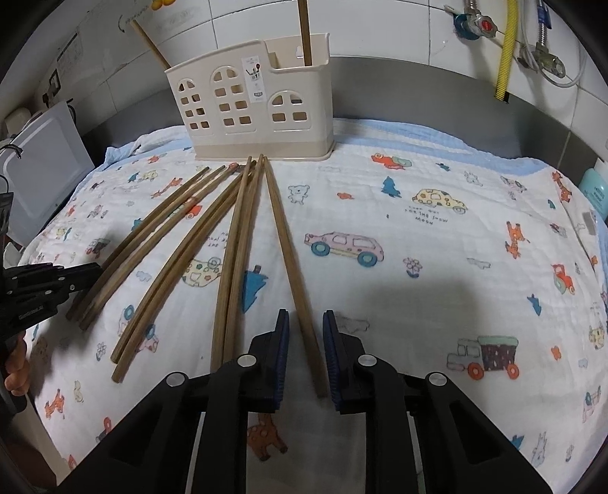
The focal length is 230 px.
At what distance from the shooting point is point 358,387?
68mm

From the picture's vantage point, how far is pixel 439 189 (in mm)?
194

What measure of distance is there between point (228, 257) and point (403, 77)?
323mm

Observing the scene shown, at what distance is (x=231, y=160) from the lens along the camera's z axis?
0.864ft

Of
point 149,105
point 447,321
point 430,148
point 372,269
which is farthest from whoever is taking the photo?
point 149,105

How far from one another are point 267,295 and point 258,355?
6.1 centimetres

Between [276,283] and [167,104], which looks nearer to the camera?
[276,283]

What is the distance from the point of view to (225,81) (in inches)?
7.11

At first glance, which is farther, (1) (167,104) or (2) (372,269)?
(1) (167,104)

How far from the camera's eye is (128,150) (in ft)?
1.25

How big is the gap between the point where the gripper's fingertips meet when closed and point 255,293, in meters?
0.04

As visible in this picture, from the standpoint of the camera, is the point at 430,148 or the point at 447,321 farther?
the point at 430,148

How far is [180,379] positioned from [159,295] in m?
0.10

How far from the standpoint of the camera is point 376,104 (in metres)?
0.27

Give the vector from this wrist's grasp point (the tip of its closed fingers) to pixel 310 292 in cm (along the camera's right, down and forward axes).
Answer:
(0.3, -1.6, 1.2)

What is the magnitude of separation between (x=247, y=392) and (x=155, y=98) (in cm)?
50.3

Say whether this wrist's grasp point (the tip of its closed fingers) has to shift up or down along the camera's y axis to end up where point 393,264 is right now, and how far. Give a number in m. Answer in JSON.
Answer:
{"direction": "up", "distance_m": 0.033}

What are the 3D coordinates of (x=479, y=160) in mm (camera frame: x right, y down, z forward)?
(243, -135, 234)

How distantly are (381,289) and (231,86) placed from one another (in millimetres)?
236

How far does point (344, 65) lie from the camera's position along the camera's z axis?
23.8cm

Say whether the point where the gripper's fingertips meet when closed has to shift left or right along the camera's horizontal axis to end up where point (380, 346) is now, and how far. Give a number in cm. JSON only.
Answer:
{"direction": "right", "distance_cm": 4.0}

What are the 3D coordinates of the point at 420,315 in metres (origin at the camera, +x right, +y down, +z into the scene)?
(0.069, 0.034, 0.123)

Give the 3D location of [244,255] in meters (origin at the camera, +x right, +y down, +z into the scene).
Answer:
(-0.041, -0.002, 0.159)

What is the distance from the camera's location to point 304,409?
9.9 cm

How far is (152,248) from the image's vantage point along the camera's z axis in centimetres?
18.2

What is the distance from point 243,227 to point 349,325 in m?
0.11

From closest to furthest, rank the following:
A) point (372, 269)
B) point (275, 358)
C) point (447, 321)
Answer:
point (275, 358)
point (447, 321)
point (372, 269)
